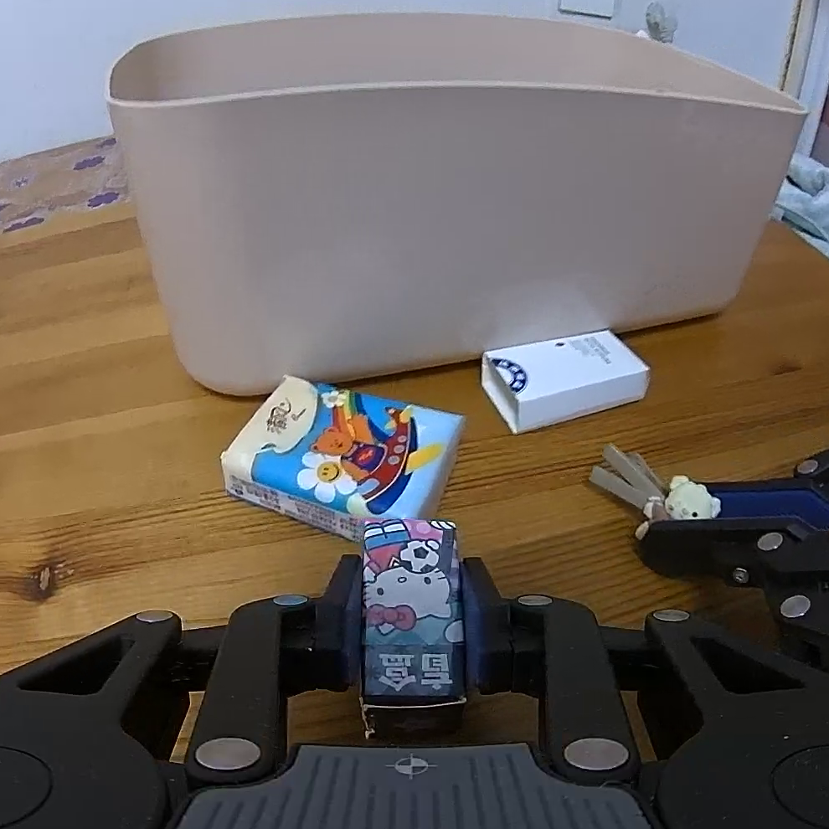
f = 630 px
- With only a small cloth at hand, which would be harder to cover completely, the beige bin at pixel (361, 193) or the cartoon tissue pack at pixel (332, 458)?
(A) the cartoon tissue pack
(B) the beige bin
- B
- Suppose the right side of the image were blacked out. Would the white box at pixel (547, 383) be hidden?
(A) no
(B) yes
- B
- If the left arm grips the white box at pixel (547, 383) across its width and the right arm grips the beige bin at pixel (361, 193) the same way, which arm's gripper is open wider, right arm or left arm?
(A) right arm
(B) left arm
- A
